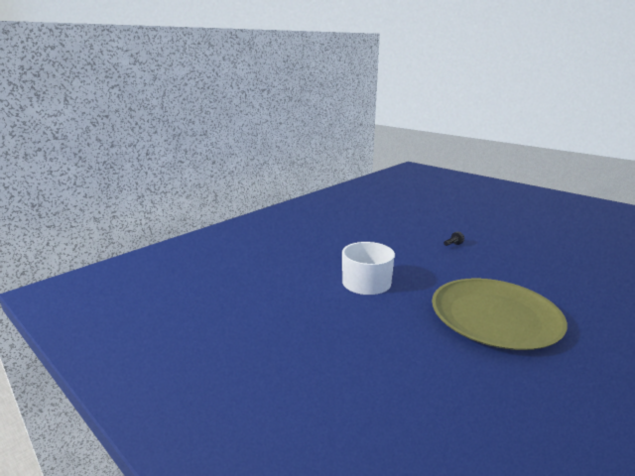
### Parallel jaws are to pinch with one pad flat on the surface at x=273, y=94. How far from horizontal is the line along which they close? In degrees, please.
0°

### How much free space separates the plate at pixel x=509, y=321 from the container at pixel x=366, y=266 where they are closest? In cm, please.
6.6 cm

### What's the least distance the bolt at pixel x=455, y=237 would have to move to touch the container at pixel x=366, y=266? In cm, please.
15.3 cm

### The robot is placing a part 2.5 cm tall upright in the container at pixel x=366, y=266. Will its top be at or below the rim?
Yes

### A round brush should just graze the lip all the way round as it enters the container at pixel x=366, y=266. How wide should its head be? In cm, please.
7.1 cm

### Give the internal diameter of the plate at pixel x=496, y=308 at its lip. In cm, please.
15.7 cm

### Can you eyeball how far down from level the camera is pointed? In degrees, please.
24°

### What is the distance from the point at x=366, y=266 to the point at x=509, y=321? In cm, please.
19.9 cm

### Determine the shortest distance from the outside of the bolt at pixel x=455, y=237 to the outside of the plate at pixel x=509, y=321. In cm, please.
12.3 cm

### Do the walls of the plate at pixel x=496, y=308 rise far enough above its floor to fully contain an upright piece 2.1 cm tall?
No

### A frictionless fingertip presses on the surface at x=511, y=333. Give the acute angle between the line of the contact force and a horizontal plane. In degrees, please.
90°

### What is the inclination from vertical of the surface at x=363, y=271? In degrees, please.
2°

